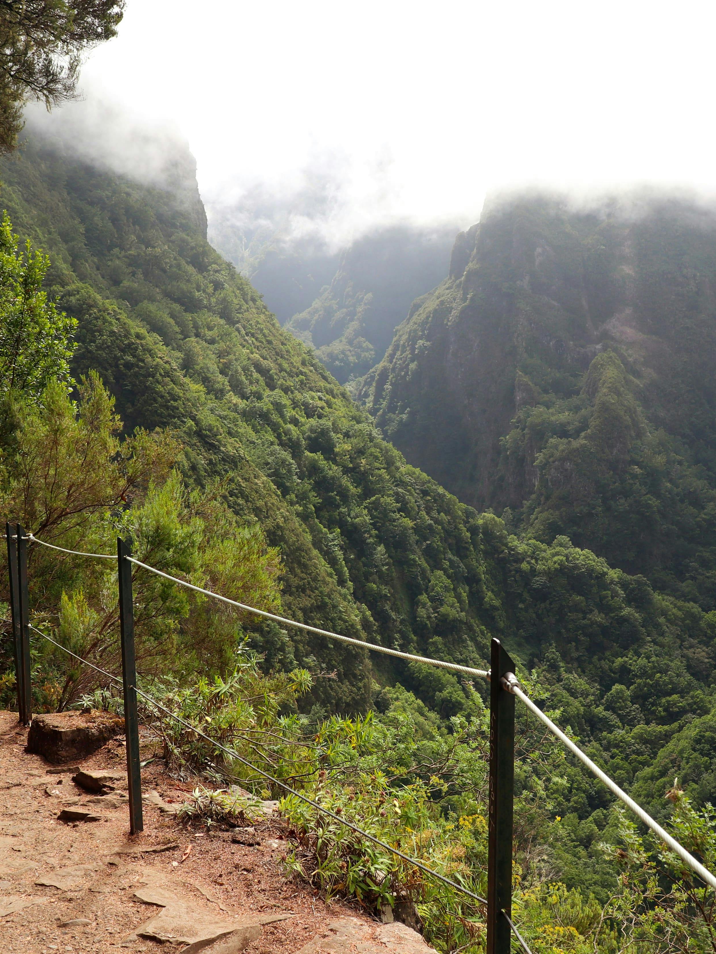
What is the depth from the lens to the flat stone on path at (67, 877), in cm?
277.7
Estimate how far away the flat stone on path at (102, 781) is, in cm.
356.4
